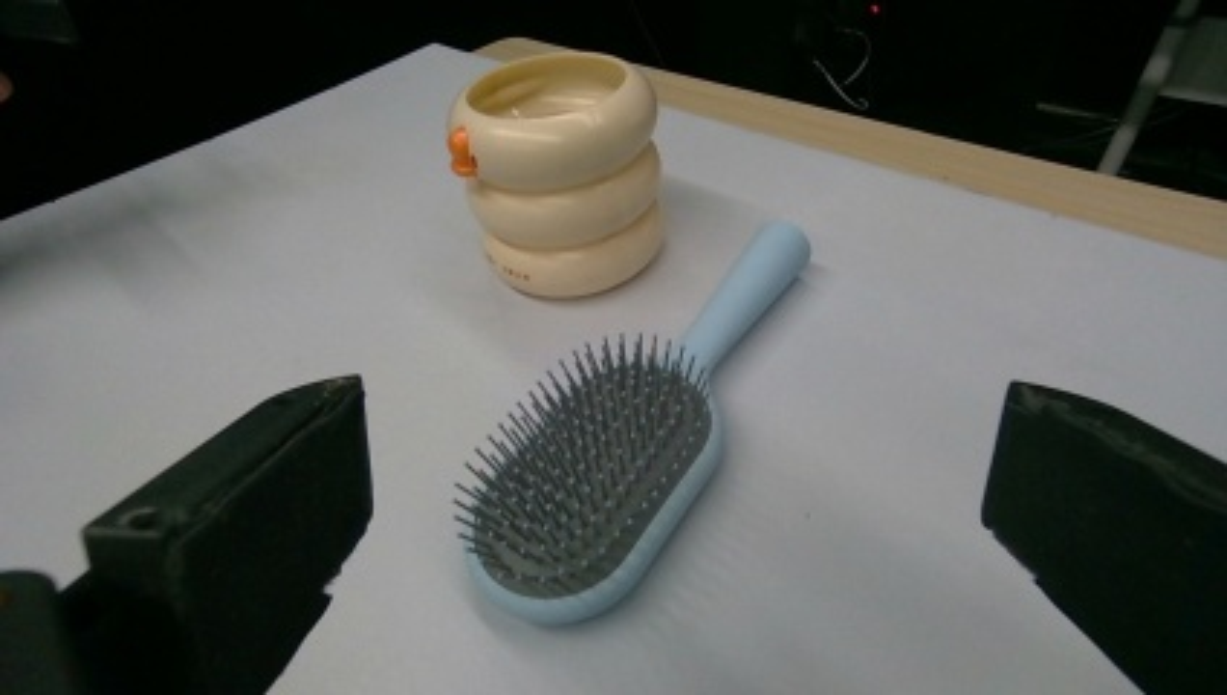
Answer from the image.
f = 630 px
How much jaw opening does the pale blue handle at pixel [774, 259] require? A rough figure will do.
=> Probably around 3 cm.
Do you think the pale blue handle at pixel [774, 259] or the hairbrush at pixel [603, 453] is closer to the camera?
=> The hairbrush is closer to the camera.
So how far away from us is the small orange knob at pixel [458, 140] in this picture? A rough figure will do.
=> I'd say 29 cm.
